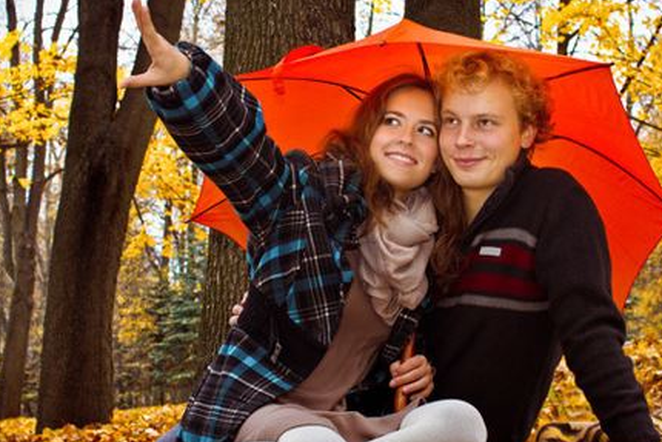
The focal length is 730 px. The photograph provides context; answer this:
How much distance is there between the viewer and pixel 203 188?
344 centimetres

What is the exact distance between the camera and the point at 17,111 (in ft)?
34.4

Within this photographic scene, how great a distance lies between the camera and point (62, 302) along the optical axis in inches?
250

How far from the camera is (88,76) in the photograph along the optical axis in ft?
21.3

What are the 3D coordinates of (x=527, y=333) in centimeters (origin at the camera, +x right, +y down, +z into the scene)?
(72, 41, 266)

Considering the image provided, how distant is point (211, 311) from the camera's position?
13.1 ft

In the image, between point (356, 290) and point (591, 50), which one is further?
point (591, 50)

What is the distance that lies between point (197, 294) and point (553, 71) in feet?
57.6

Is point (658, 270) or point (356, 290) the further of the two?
point (658, 270)

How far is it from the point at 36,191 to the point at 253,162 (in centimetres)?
1168

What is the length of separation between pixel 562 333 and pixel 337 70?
4.59 feet

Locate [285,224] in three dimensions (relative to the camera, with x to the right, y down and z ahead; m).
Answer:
(-0.16, 0.01, 2.52)

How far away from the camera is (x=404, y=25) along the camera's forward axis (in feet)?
9.21

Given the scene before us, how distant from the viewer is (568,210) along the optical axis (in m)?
2.59

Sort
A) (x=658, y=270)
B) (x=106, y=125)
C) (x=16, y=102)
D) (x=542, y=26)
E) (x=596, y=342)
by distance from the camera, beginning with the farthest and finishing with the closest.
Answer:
1. (x=658, y=270)
2. (x=16, y=102)
3. (x=542, y=26)
4. (x=106, y=125)
5. (x=596, y=342)

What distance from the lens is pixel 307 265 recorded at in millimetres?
2495

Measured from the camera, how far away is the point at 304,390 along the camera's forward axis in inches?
101

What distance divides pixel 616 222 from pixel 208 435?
6.31 feet

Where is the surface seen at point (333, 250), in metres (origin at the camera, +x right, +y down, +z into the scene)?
(0.01, 0.10, 2.55)

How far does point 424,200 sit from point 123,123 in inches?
167

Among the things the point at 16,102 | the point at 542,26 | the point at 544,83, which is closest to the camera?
the point at 544,83

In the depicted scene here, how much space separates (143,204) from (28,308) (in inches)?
346

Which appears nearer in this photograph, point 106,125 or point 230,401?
point 230,401
